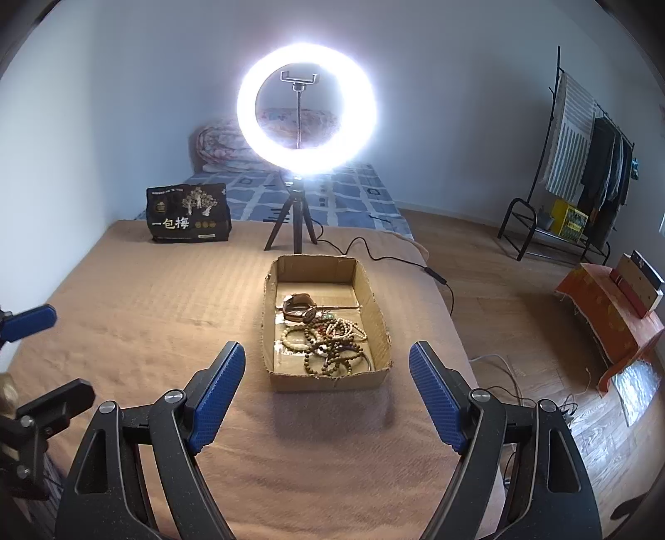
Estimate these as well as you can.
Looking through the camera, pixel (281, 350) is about thirty-nine centimetres away.
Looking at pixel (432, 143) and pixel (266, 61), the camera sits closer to pixel (266, 61).
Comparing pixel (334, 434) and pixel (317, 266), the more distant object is pixel (317, 266).
